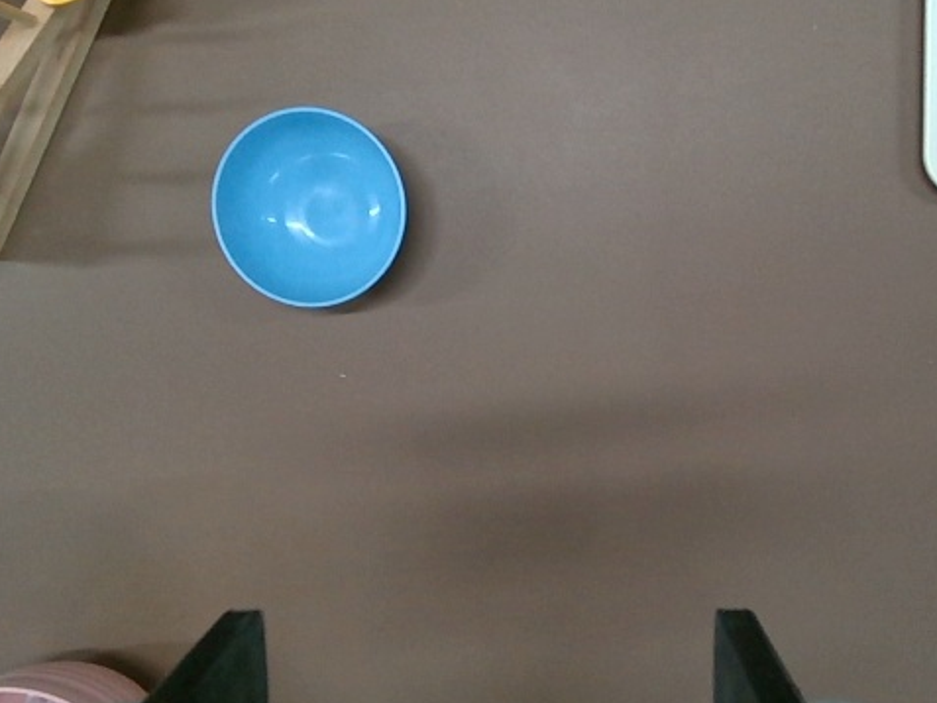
Would you say the blue bowl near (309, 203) is left or right of the gripper? Format: JSON
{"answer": "left"}
How far in front of the tool tip does the blue bowl sit along the approach axis, ignoring sideways offset? (in mm) Format: JSON
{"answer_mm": 401}
What's the gripper-frame vertical offset between the gripper's line and the blue bowl? (in mm) Format: JSON Count down as positive.
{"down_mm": -126}
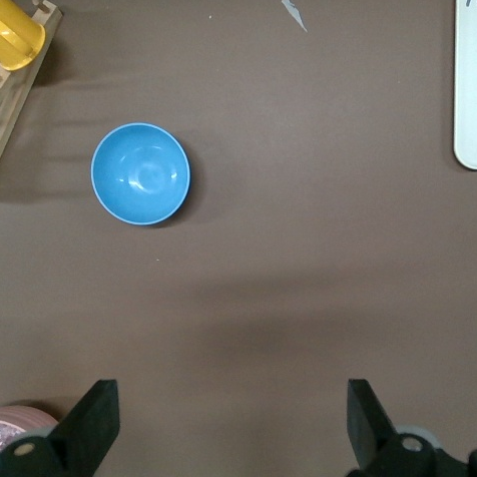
Would you say the blue bowl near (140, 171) is left or right of the gripper? Format: JSON
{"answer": "left"}
How far in front of the tool tip does the blue bowl sit along the approach axis, ignoring sideways offset? (in mm) Format: JSON
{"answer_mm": 401}
What's the gripper-frame vertical offset between the gripper's line and the blue bowl? (in mm) Format: JSON Count down as positive.
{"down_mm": -126}
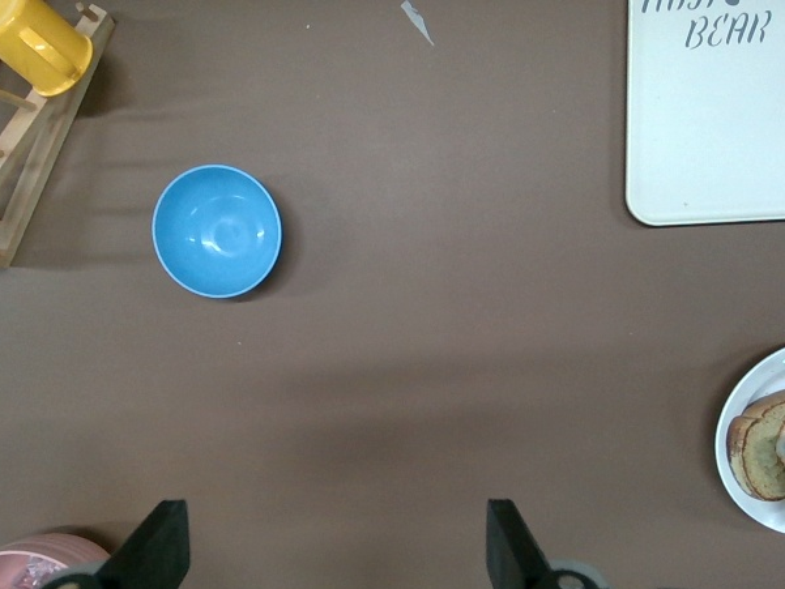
Would you say the blue bowl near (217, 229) is left or right of the gripper? Format: JSON
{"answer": "left"}
How far in front of the tool tip does the blue bowl sit along the approach axis, ignoring sideways offset? (in mm) Format: JSON
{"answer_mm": 400}
What's the gripper-frame vertical offset between the gripper's line and the blue bowl? (in mm) Format: JSON Positive means down.
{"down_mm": -126}
